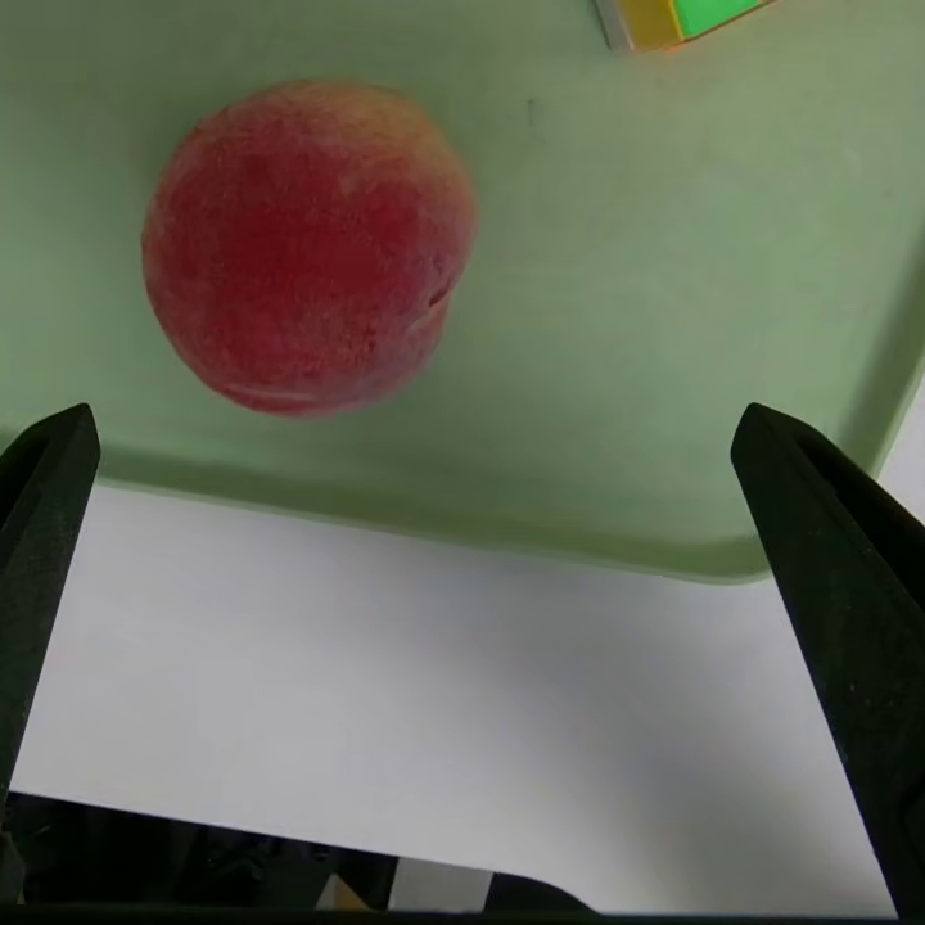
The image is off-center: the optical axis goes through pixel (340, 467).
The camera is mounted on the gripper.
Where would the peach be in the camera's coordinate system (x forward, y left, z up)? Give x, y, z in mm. (152, 6, 40)
